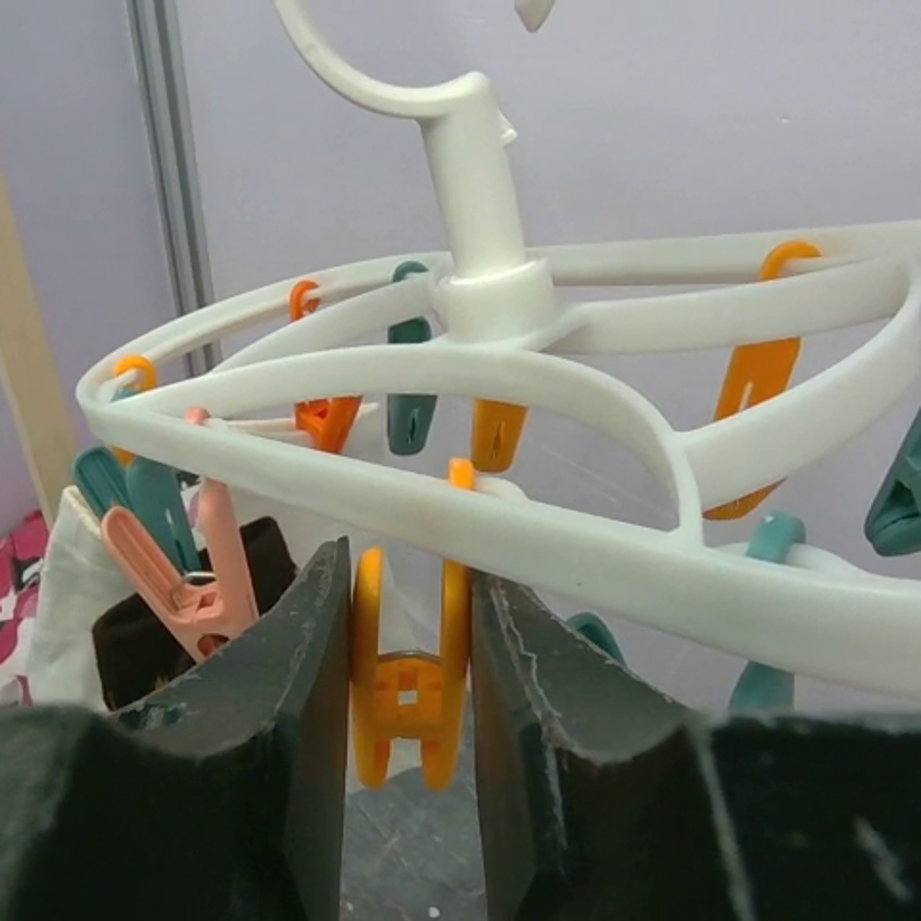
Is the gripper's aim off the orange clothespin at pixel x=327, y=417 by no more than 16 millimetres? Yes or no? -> no
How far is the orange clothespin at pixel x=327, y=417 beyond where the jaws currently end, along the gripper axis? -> Around 5.9 centimetres forward.
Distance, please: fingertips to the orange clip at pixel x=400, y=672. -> 2.3 centimetres away.
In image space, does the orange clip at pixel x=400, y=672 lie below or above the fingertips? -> In the shot, the orange clip at pixel x=400, y=672 is below the fingertips.
